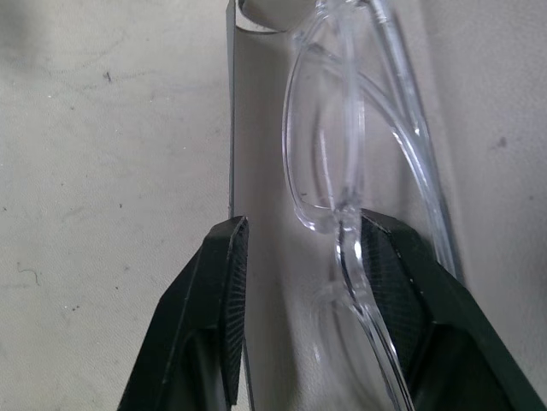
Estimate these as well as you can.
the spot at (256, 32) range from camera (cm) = 13
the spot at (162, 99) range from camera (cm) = 13
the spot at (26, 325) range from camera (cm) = 13
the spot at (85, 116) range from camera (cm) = 14
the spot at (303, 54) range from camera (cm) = 12
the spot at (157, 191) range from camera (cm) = 13
